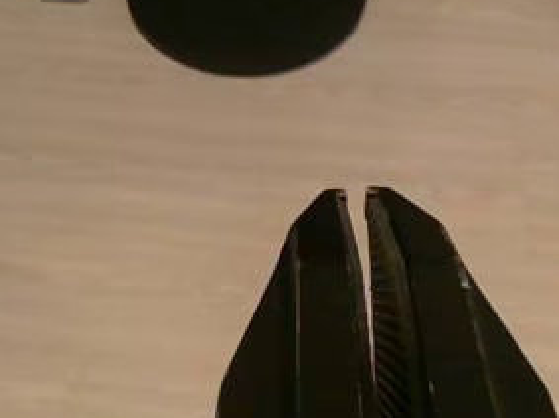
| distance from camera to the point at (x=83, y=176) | 35 in |
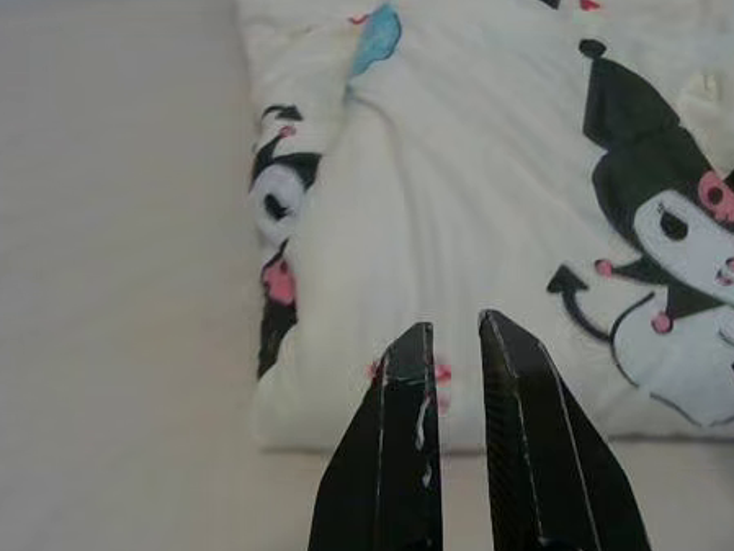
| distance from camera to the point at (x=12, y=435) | 16 in |
